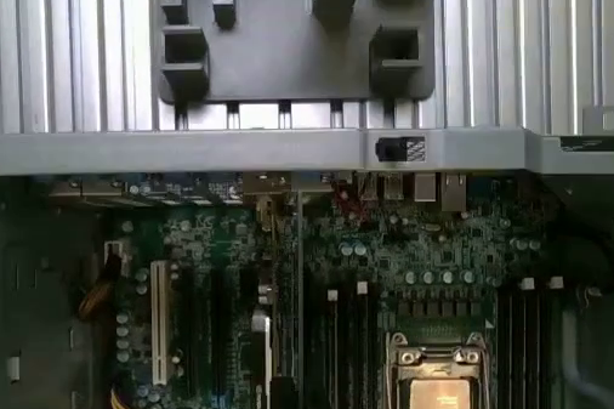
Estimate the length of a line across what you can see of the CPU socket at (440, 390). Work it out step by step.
Real span: about 7.4 cm
Edges: (385, 390), (487, 390)
Span in the image = 487 - 385 = 102 px
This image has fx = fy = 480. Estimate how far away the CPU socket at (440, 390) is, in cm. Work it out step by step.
Distance from the camera = focal length * real span / span in the image = 480 * 7.4 / 102 = 34.8 cm
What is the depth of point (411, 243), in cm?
34.2
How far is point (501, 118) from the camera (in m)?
0.36
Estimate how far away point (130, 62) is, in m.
0.36
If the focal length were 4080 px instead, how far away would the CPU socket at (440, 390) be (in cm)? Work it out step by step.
Distance from the camera = focal length * real span / span in the image = 4080 * 7.4 / 102 = 296.0 cm
